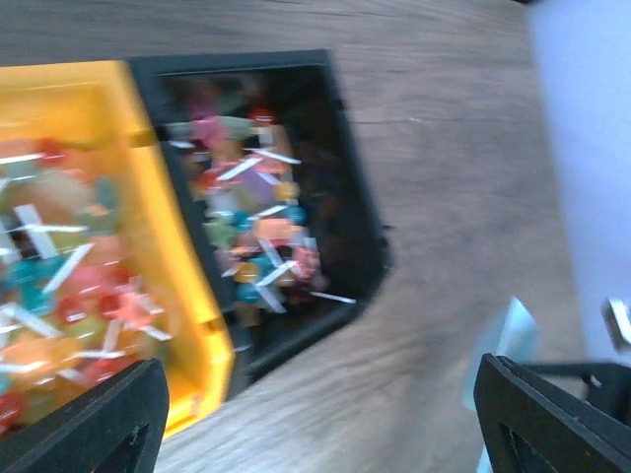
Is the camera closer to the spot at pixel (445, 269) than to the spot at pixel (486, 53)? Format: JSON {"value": true}
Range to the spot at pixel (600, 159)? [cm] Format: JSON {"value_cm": 56.7}
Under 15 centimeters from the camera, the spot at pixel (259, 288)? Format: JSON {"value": false}
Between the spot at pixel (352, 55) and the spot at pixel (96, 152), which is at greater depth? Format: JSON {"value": "spot at pixel (352, 55)"}
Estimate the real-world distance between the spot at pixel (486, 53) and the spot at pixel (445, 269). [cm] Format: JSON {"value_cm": 29.4}
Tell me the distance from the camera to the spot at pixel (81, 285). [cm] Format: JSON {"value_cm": 20.2}
